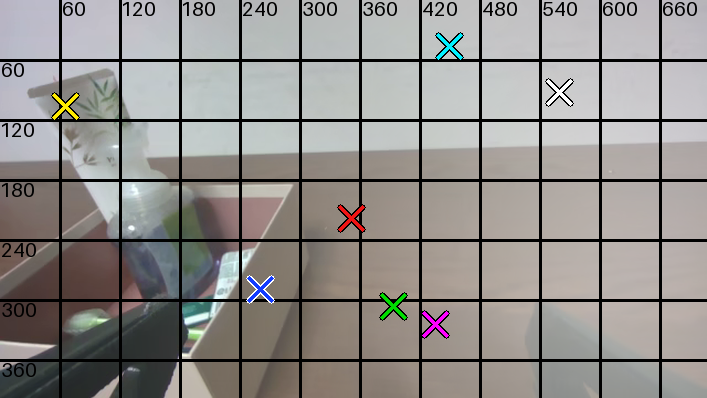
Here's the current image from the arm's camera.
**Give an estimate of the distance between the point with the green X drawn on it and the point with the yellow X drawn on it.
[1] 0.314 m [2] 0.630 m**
1

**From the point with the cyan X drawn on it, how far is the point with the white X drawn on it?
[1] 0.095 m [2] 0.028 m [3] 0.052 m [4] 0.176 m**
4

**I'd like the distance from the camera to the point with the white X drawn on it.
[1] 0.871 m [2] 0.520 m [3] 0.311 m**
2

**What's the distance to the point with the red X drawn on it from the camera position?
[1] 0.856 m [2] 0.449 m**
2

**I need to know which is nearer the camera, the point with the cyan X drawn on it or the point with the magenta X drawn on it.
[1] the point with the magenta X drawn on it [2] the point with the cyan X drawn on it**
1

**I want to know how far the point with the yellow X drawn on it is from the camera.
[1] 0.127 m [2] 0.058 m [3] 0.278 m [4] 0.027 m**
3

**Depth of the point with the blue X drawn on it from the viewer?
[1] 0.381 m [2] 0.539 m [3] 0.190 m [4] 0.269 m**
4

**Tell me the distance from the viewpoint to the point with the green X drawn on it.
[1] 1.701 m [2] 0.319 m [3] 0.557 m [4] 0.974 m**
2

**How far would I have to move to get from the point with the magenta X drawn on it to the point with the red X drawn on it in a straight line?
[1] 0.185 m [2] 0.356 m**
1

